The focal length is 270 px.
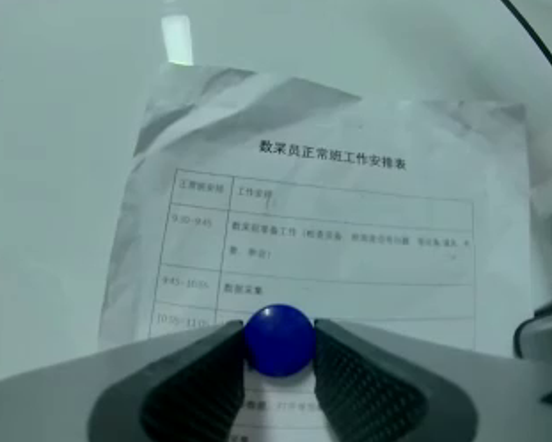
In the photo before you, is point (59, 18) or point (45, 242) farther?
point (59, 18)

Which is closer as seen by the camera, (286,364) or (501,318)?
(286,364)

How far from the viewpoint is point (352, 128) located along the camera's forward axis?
0.459 ft

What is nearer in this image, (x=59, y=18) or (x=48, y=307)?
(x=48, y=307)

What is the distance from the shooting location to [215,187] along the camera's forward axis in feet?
0.41

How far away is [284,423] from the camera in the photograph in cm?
10.7

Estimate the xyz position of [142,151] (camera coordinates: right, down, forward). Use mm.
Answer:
(-68, -34, 125)

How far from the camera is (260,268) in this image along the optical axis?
0.12 meters

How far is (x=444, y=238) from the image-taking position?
132mm

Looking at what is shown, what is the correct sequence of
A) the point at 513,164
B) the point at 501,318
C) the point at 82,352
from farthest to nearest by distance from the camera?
the point at 513,164 > the point at 501,318 > the point at 82,352

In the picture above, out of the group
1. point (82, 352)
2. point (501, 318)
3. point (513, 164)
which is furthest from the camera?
point (513, 164)

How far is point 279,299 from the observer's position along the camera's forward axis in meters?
0.12

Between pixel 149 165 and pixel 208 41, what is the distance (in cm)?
9.1

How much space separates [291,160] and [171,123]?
6.7 centimetres

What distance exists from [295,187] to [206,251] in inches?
2.03

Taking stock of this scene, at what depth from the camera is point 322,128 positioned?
0.453 feet

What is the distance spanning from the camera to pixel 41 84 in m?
0.13

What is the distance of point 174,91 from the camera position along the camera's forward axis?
134 millimetres

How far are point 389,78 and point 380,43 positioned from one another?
0.04 meters

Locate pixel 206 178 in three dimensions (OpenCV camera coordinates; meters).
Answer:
(-0.033, -0.020, 0.126)

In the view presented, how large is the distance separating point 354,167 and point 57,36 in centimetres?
23.0

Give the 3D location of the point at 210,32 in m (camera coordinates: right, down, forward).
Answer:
(-0.043, -0.122, 0.147)

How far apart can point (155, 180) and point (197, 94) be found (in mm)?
54
